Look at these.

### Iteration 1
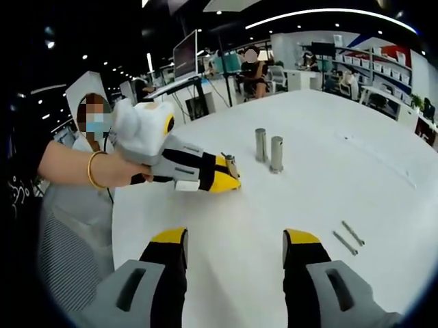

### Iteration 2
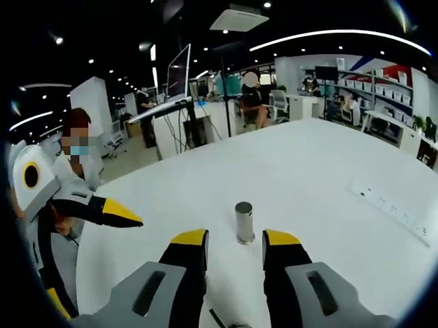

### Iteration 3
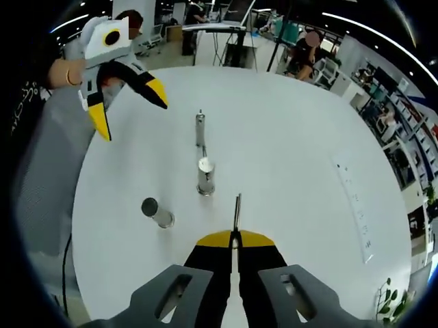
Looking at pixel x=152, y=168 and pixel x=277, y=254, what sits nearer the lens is pixel x=277, y=254.
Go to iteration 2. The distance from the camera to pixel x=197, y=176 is 34.1 centimeters.
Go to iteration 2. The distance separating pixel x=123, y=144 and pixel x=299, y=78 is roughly 642.7 centimeters.
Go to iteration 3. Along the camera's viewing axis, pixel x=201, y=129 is 21.3 centimeters out.
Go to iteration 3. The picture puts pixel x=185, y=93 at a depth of 33.2 centimeters.
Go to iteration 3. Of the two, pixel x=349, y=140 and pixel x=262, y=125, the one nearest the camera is pixel x=262, y=125.
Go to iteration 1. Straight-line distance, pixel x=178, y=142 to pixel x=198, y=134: 23.4 centimeters.
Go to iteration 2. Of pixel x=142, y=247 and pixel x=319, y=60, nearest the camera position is pixel x=142, y=247.
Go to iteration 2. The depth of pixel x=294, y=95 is 292.6 centimeters.
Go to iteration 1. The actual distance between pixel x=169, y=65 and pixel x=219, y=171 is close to 513.2 centimeters.
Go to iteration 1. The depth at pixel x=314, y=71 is 287.3 centimeters.
